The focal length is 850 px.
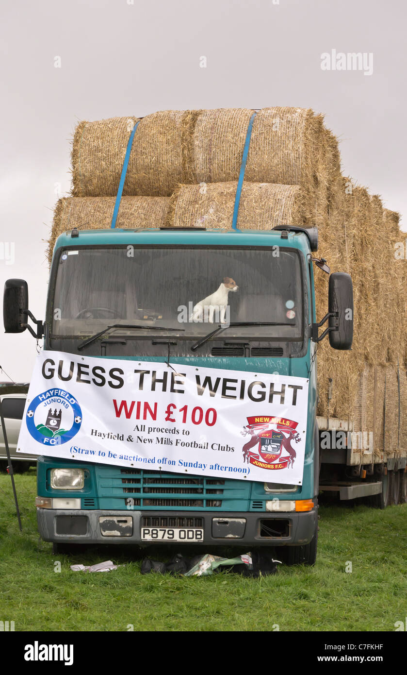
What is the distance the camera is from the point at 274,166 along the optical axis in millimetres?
9992

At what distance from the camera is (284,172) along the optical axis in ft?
32.8

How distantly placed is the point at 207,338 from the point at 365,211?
20.6 ft

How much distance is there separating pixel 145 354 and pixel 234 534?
1.62 metres

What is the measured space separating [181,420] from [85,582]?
58.9 inches

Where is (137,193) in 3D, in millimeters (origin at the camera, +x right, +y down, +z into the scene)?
(-820, -1781, 10484)

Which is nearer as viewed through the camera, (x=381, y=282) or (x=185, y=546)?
(x=185, y=546)

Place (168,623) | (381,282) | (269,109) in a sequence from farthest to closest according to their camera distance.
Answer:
(381,282)
(269,109)
(168,623)

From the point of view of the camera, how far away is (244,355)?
6.93 meters

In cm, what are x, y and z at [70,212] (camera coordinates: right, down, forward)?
(-159, -149, 1015)

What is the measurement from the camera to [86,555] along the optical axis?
7688 mm

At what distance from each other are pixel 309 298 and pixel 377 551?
3.28 m

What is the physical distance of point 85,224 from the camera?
9.91 meters

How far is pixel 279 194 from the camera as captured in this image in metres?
9.49

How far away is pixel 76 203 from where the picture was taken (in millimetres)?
10211

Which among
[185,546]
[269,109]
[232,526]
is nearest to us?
[232,526]

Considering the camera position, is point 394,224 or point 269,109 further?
point 394,224

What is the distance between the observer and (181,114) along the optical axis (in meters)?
10.7

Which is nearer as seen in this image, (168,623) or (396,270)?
(168,623)

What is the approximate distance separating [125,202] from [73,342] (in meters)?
3.43

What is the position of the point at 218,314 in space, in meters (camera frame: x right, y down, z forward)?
(0.12, -0.19, 7.00)

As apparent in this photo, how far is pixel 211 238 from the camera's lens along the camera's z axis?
24.1ft
